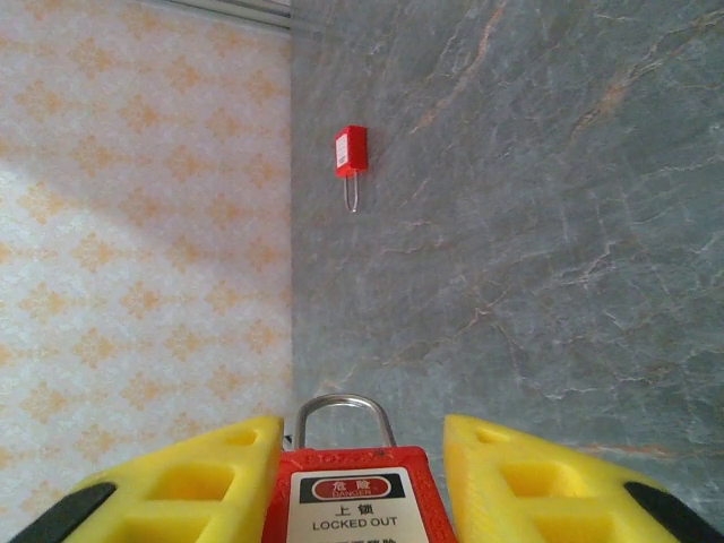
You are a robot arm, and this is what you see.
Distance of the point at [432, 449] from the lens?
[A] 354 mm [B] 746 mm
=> A
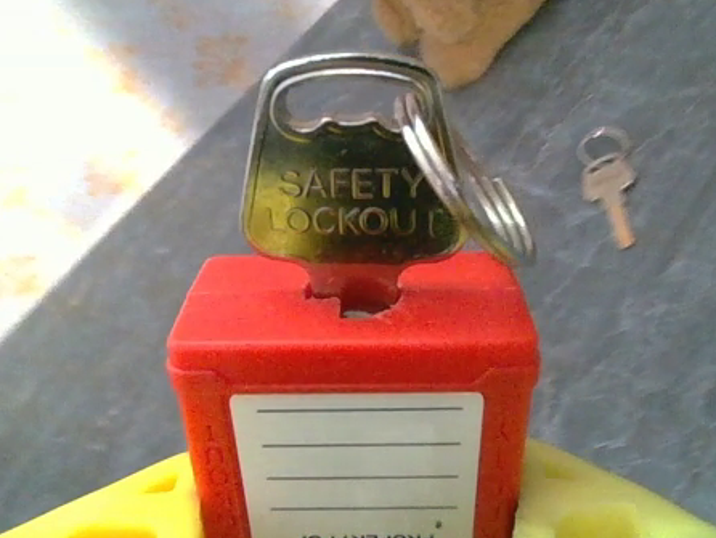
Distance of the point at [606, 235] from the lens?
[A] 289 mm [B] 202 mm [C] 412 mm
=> A
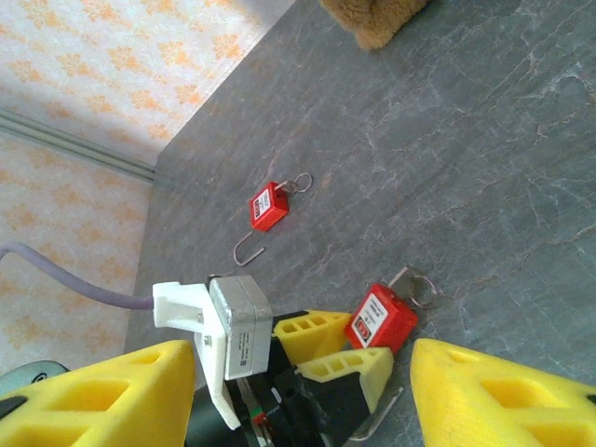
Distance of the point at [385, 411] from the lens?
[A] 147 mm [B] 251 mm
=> B
